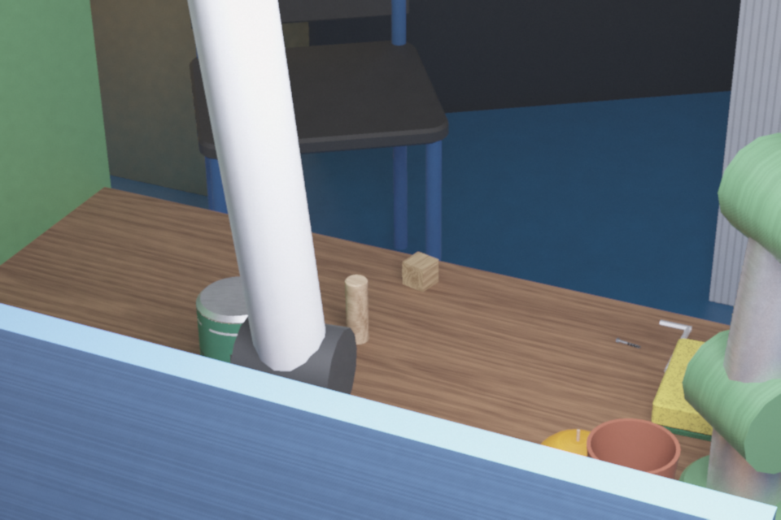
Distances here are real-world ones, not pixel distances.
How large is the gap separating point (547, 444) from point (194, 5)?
51.6 centimetres

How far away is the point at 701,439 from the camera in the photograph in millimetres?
1359

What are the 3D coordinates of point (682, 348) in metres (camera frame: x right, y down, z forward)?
(0.266, 0.081, 1.432)

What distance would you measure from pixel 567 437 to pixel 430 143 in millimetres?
1541

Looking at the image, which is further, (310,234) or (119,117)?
(119,117)

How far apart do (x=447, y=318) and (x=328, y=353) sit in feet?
1.483

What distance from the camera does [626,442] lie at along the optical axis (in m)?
1.201

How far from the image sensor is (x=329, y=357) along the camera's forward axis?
109.1cm

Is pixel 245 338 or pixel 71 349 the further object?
pixel 245 338

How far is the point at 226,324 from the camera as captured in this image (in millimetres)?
1337

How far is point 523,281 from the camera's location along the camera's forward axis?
1593mm

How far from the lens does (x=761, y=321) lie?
1.143 meters

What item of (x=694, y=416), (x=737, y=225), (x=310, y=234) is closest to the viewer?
(x=310, y=234)

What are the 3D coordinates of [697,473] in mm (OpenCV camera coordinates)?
(247, 172, 1265)

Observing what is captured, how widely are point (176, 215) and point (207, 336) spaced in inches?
15.42

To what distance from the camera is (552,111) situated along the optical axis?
387.7 cm

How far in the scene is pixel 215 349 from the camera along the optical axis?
1.356m
